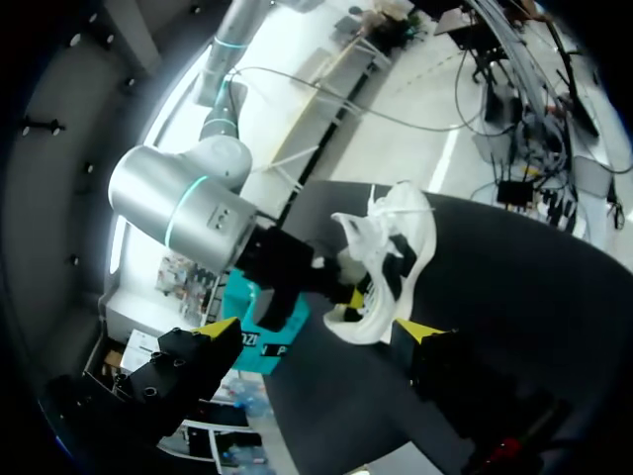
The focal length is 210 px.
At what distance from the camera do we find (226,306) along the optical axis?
76.9 cm

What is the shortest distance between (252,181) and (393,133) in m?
2.05

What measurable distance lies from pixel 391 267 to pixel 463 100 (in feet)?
6.11

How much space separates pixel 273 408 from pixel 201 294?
2.97 metres

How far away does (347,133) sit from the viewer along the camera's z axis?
107.98 inches

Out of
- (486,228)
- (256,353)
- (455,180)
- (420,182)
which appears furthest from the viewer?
(420,182)

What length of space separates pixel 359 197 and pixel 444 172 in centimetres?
103.4

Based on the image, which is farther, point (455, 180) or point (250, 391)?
point (250, 391)

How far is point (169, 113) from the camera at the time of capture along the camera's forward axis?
205.6 cm

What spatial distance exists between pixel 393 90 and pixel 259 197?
2493 mm

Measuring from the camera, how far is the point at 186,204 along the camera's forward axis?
178 mm

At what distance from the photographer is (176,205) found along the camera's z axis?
0.574ft

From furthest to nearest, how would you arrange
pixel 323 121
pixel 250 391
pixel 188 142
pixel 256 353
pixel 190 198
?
pixel 323 121 → pixel 188 142 → pixel 250 391 → pixel 256 353 → pixel 190 198

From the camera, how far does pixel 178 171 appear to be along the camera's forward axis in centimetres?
18.1

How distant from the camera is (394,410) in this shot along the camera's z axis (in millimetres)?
233

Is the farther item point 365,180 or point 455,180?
point 365,180

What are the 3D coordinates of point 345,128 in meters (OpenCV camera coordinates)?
(0.438, -1.775, 2.875)

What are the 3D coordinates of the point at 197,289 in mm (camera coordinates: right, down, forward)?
(-1902, 740, 2868)

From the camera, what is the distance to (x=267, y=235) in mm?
234

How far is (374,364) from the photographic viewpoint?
309 millimetres

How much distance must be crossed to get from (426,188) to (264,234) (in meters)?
1.38

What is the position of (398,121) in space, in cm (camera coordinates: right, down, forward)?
(84.8, -127.7, 181.2)

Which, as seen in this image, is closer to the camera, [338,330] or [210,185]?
[210,185]
